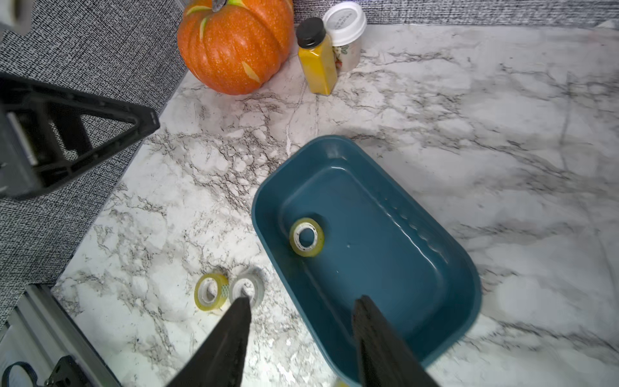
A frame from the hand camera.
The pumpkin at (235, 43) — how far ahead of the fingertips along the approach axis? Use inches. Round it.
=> 13 inches.
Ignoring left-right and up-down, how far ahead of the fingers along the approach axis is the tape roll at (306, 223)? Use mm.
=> 194 millimeters ahead.
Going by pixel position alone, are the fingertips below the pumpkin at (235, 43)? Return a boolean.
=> True.
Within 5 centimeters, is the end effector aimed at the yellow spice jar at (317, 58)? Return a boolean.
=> False
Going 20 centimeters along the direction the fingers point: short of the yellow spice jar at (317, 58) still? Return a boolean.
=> True
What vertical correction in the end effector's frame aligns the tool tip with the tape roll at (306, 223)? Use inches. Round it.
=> The up/down offset of the tape roll at (306, 223) from the tool axis, in the end effector's frame, is 4 inches down.
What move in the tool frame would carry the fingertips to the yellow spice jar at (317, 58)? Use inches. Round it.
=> It's 1 inch to the right, 4 inches up and 12 inches forward.
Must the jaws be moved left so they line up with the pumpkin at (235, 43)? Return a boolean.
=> True
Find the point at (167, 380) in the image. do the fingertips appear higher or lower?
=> The fingertips are higher in the image.
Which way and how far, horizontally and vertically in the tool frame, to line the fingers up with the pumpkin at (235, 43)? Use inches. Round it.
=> In the gripper's own frame, pointing the fingers straight at the pumpkin at (235, 43) calls for a shift of 4 inches left and 5 inches up.
